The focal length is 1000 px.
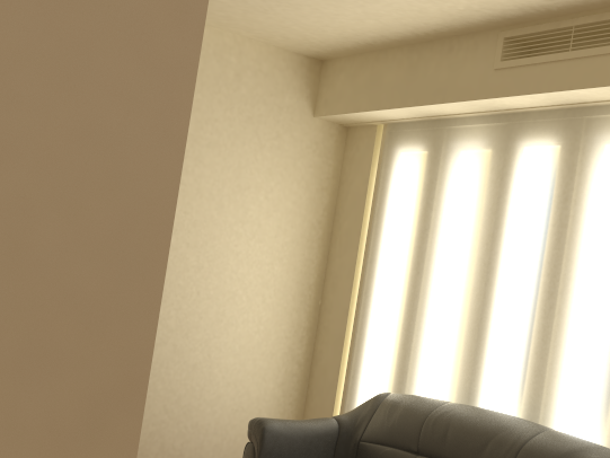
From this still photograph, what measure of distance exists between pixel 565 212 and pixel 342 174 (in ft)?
7.01

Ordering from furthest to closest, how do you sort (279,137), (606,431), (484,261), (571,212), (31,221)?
(279,137) → (484,261) → (571,212) → (606,431) → (31,221)

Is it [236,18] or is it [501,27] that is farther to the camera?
[236,18]

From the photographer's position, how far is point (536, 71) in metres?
5.31

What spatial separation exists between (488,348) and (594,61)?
66.2 inches

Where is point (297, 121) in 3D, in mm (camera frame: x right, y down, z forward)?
(-56, -743, 6944)

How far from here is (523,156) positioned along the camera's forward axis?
5.67 meters

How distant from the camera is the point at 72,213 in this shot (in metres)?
0.56

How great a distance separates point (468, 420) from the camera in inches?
204

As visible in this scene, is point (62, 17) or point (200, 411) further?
point (200, 411)

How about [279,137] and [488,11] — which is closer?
[488,11]

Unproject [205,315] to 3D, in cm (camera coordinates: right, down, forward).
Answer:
(-66, 57, 660)

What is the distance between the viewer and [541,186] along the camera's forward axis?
5521 mm

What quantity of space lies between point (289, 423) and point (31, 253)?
5260 mm

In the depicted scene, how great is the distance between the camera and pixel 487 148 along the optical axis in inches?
233

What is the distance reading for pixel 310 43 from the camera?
6.59 metres

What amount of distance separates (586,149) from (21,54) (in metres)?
5.04

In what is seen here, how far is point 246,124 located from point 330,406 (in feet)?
6.56

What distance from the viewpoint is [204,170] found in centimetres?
656

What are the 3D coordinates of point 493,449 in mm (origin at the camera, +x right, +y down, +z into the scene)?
(932, 1092, 4932)

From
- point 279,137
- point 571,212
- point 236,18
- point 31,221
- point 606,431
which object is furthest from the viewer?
point 279,137

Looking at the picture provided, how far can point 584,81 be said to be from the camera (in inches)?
198

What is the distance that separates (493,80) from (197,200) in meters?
2.09
